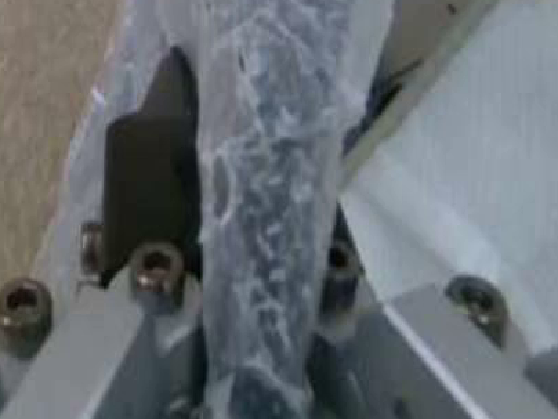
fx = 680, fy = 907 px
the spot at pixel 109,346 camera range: 8.7 cm
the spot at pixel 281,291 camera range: 10.3 cm
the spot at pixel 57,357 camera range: 8.2 cm
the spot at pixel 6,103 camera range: 34.3 cm
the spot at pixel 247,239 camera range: 10.1 cm
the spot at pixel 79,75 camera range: 36.1 cm
